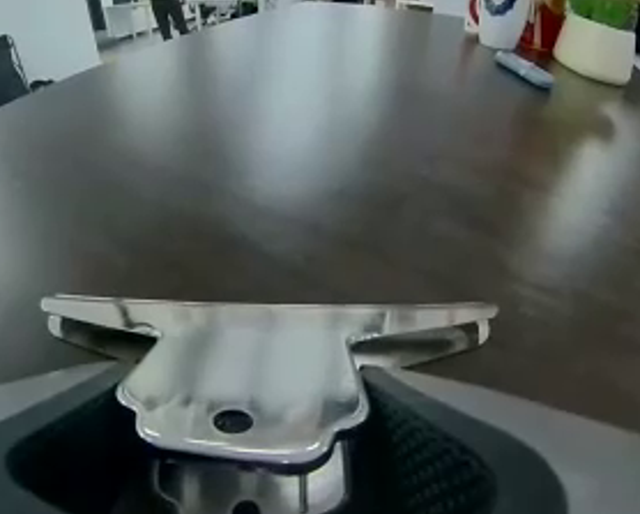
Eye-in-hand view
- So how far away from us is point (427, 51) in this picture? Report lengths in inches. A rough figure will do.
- That's 16 in.
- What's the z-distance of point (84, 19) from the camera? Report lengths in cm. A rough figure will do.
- It's 249 cm away.
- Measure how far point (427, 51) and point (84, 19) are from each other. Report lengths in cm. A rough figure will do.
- Somewhere around 386 cm.
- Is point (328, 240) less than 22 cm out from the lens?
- yes
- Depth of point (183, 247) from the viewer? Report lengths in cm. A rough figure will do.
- Point (183, 247) sits about 15 cm away.
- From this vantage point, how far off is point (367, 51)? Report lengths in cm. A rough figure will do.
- Estimated at 40 cm.
